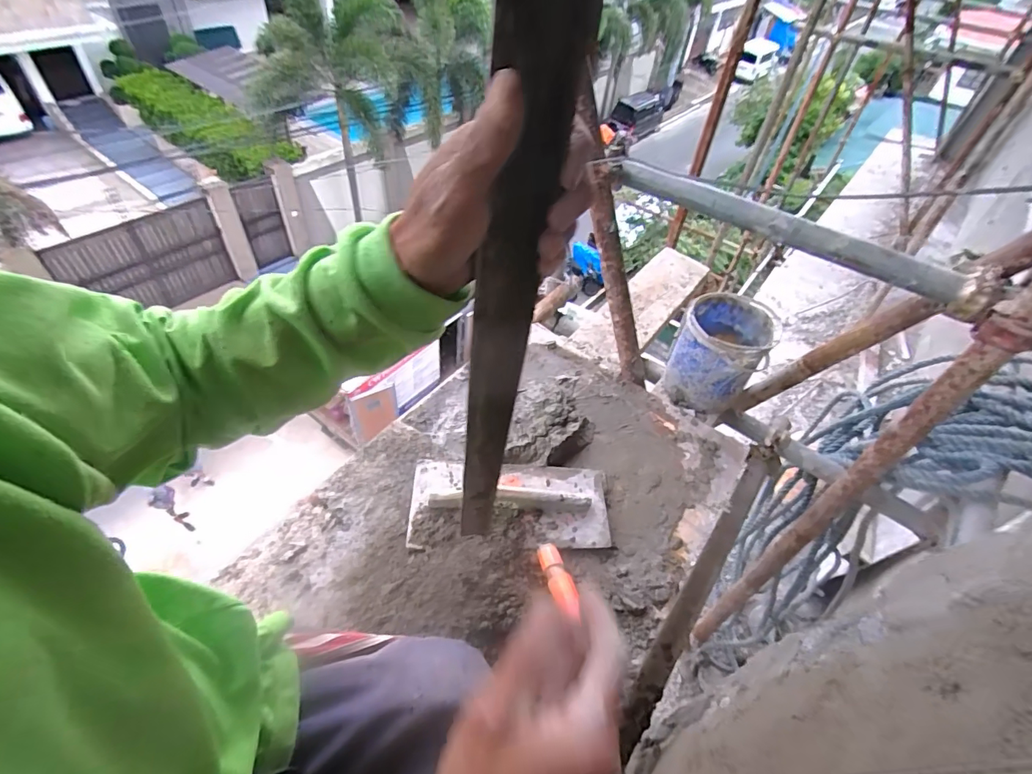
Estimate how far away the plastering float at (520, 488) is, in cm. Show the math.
Opposite edges: (409, 506), (606, 505)
Actual size: about 33.5 cm
Size in pixels = sqrt((606 - 409)^2 + (506 - 505)^2) = 197 px
Focal length: about 490 px
Distance = focal length * actual size / size in pixels = 490 * 33.5 / 197 = 83.3 cm
